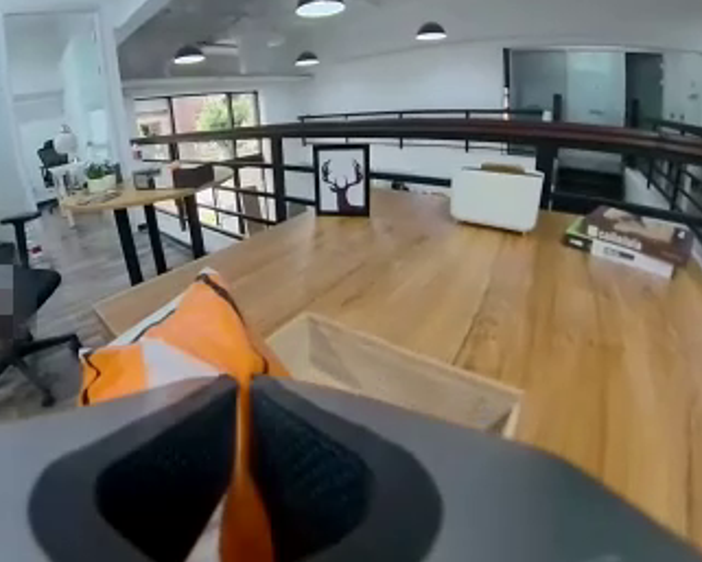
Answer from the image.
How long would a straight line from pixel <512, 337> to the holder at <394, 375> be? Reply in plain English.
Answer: 0.23 m
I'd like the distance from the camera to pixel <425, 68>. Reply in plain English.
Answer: Estimated at 5.75 m.
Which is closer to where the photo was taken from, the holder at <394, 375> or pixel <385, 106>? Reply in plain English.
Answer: The holder at <394, 375> sits closer.
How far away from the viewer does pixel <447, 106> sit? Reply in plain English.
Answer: It's about 5.91 m away.
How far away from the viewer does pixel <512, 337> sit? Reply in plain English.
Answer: I'd estimate 0.48 m.
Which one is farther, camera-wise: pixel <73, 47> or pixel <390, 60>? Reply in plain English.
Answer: Pixel <390, 60> is further.
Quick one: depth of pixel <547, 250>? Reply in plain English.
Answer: It's 0.72 m away.
